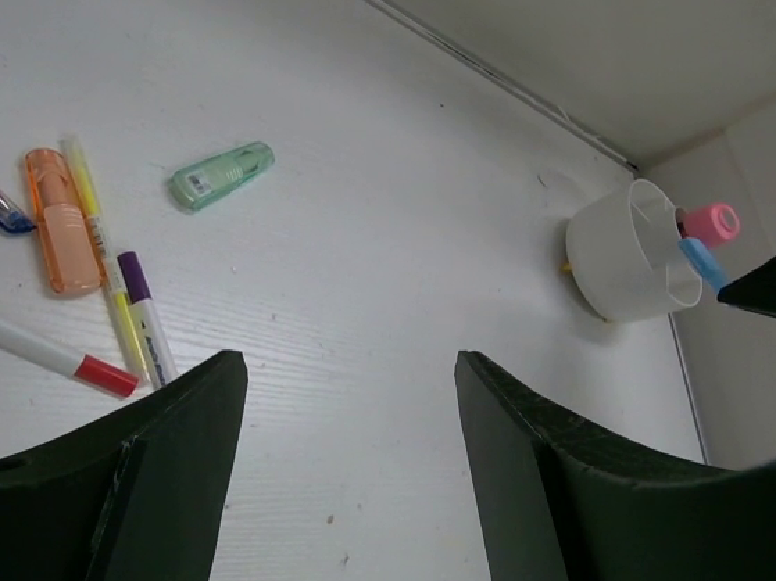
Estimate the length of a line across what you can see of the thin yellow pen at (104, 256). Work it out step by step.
Real span ≈ 14.7 cm
Edge pixels: (70, 138), (140, 377)
Span in pixels = √((140 − 70)² + (377 − 138)²) = 249 px
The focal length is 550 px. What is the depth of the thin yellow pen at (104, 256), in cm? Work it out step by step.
Depth = focal length × real span / span in pixels = 550 × 14.7 / 249 = 32.5 cm
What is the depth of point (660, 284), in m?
0.55
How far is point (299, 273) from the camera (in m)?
0.39
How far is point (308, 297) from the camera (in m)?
0.39
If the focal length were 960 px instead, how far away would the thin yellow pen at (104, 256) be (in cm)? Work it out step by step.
Depth = focal length × real span / span in pixels = 960 × 14.7 / 249 = 56.7 cm
